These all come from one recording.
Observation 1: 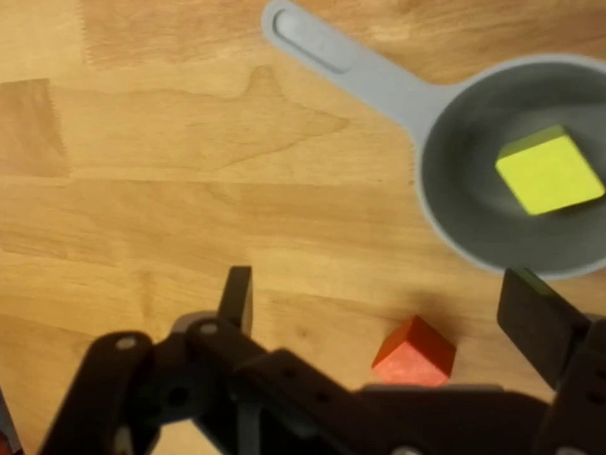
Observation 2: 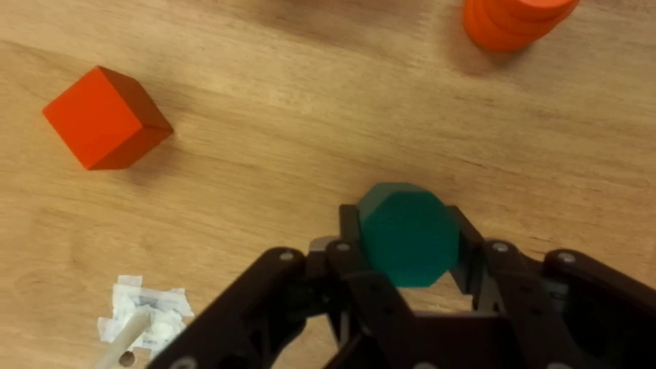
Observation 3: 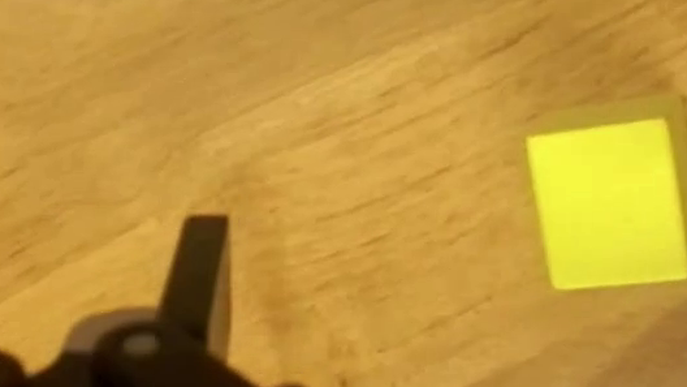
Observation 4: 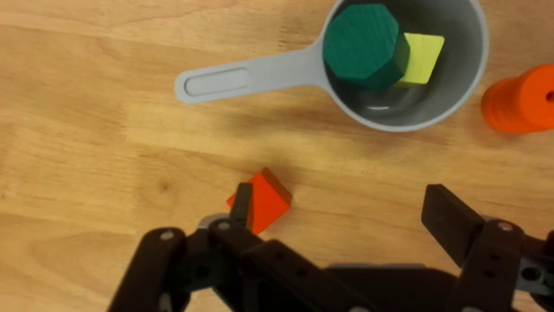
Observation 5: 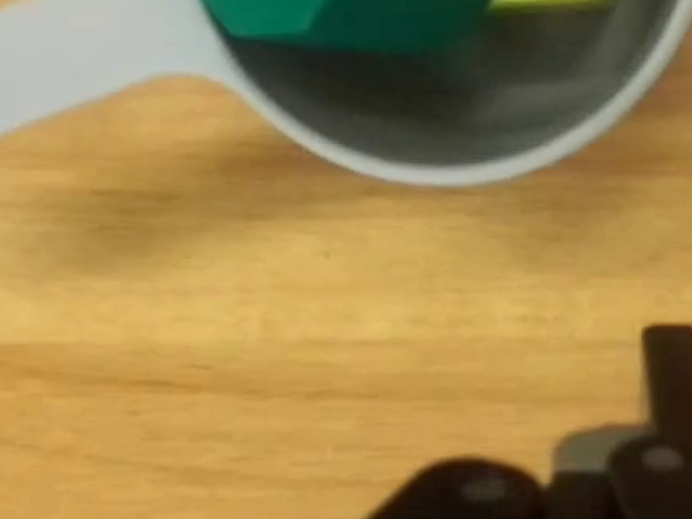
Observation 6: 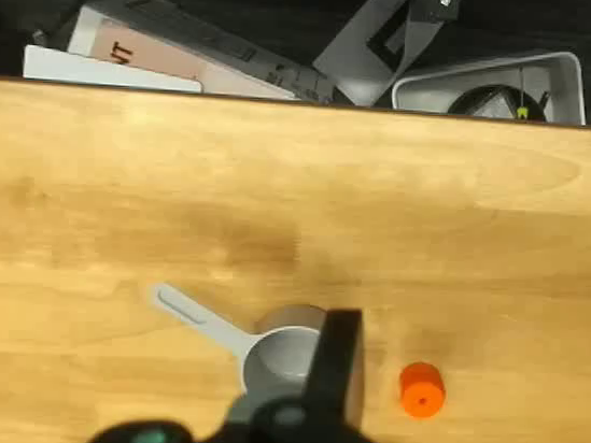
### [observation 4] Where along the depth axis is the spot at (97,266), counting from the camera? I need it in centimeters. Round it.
27 cm

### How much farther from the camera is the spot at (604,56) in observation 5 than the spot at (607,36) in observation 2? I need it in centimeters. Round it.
6 cm

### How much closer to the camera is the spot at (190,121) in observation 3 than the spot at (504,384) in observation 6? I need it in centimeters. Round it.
44 cm

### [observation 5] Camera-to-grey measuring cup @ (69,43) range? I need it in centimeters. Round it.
21 cm

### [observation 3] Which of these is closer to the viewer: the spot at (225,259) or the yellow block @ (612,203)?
The spot at (225,259)

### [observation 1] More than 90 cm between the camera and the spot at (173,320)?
No

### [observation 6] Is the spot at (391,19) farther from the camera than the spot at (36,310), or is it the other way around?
The spot at (391,19)

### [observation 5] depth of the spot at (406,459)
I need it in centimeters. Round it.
27 cm

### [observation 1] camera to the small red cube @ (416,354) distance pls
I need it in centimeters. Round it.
26 cm

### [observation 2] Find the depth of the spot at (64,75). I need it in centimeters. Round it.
19 cm

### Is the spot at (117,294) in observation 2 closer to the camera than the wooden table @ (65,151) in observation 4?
Yes

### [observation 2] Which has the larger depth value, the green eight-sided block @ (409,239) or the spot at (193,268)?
The spot at (193,268)

